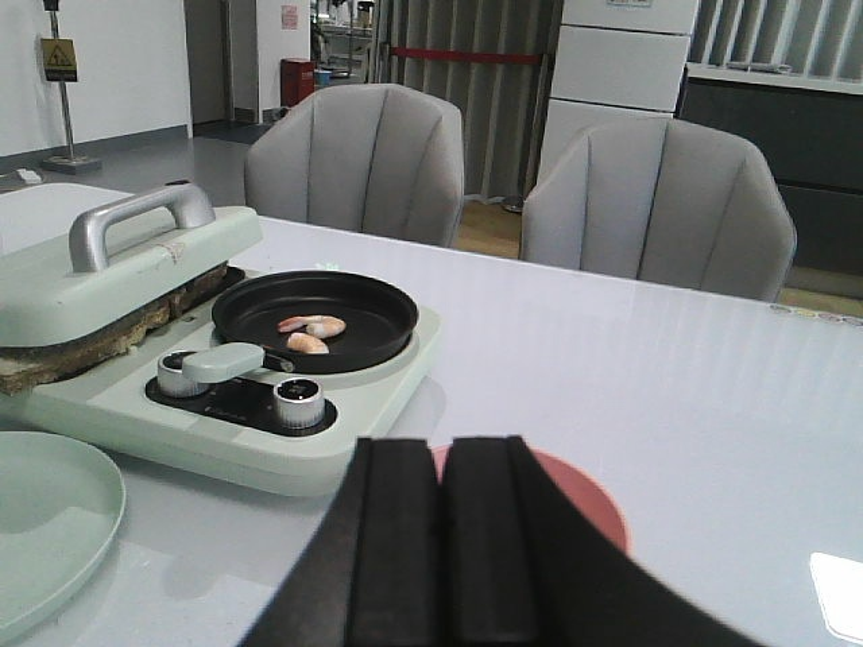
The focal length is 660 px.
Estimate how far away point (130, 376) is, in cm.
45.7
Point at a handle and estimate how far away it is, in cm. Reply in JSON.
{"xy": [186, 202], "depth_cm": 53.4}
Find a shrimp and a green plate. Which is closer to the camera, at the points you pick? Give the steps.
Shrimp: at (321, 326), depth ≈ 53.5 cm
Green plate: at (61, 485), depth ≈ 42.9 cm
Depths: 42.9 < 53.5
Closer to the camera: green plate
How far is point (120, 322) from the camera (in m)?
0.47
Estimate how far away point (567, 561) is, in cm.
7.8
